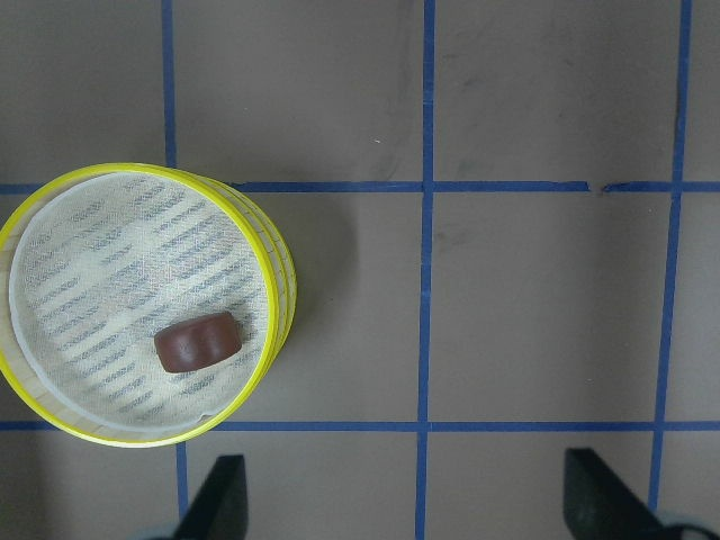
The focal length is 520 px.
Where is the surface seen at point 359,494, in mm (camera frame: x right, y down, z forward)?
(-8, 234, 533)

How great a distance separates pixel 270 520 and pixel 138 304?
0.272 metres

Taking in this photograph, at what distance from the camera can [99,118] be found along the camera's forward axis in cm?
48.8

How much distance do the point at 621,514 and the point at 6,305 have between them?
43.8 centimetres

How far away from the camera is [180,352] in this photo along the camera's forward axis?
403 millimetres

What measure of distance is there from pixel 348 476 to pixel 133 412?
22.2 centimetres

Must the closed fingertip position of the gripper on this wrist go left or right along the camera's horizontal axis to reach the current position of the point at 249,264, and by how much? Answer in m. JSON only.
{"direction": "left", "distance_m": 0.105}

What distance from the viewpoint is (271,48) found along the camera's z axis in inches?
18.88

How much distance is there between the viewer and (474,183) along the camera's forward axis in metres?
0.493

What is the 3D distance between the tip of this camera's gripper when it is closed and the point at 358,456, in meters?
0.391

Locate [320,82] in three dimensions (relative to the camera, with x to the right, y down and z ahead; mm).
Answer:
(-43, -171, 483)

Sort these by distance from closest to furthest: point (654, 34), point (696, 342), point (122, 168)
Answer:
point (122, 168), point (654, 34), point (696, 342)

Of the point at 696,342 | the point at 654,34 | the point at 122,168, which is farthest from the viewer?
the point at 696,342

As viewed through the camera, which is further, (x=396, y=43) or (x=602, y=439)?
(x=602, y=439)

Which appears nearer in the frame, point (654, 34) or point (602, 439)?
point (654, 34)

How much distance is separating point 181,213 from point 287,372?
19.4cm

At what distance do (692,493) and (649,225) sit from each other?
0.924 ft

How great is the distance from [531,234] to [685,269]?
154 mm

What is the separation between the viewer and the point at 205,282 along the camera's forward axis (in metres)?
0.420

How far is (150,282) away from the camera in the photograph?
42.1 cm

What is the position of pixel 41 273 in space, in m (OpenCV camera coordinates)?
(-0.259, 0.006, 0.411)

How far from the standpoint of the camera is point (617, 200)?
1.621ft

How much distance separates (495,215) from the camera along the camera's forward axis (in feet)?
1.630

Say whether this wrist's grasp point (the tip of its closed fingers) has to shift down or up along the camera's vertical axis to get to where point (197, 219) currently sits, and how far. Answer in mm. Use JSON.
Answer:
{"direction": "up", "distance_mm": 97}

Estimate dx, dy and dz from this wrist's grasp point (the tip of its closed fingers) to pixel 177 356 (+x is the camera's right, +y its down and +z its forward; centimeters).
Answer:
(-15.8, 0.9, 24.4)

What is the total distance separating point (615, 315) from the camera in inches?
20.00
